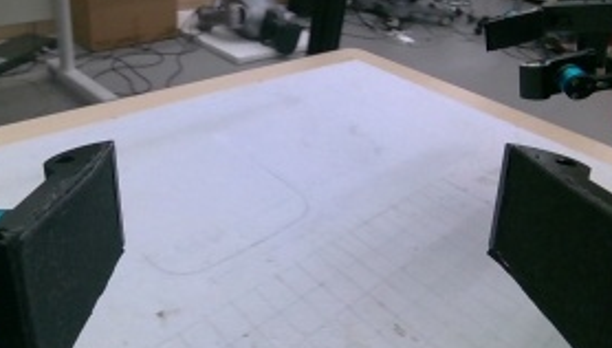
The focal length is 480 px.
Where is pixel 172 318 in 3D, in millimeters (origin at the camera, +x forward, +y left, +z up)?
(286, 81, -87)

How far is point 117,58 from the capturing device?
2312 mm

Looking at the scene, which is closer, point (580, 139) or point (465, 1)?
point (580, 139)

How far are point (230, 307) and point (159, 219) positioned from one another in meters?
0.099

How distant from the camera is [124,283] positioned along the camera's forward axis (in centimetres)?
30.1

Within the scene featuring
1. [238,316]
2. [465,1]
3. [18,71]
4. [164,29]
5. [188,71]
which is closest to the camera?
[238,316]

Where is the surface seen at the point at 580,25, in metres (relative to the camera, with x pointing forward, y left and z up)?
(0.338, -0.186, 0.102)

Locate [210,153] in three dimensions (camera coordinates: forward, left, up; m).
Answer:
(0.447, 0.091, 0.020)

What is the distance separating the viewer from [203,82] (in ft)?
2.017

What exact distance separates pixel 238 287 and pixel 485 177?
287 millimetres

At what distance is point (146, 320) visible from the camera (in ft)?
0.924

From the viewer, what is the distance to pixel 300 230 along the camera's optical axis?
0.374 metres

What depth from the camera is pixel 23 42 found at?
2.096 metres

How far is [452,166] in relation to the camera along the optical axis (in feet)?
1.621

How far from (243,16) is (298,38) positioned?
1.121ft

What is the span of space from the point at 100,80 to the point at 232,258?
6.556 ft

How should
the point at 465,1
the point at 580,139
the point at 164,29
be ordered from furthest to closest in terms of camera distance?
the point at 465,1
the point at 164,29
the point at 580,139

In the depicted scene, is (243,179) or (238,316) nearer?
(238,316)

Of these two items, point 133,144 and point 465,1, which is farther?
point 465,1

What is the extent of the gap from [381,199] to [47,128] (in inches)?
13.02

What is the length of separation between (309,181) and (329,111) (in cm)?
15.6

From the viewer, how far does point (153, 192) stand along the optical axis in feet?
1.257

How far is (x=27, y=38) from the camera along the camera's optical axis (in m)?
2.143
